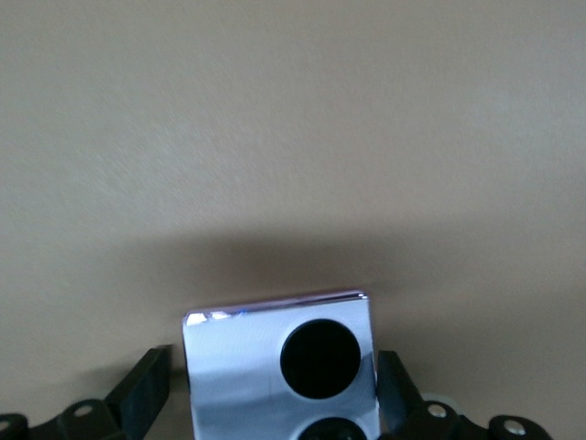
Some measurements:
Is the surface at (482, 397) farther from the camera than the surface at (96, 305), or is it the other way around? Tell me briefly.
That's the surface at (482, 397).
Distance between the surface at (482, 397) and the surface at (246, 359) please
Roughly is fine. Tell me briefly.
That's roughly 0.11 metres.
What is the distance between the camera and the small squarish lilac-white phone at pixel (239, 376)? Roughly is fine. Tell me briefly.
Approximately 0.14 metres.
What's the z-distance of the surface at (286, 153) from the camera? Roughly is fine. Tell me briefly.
Looks like 0.15 metres.
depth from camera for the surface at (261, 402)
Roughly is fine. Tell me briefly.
Maybe 0.14 metres.
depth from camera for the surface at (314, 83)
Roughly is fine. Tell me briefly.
The depth is 0.15 metres.
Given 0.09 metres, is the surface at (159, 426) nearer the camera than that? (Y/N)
N.
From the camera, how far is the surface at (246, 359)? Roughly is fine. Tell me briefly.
About 0.14 metres.
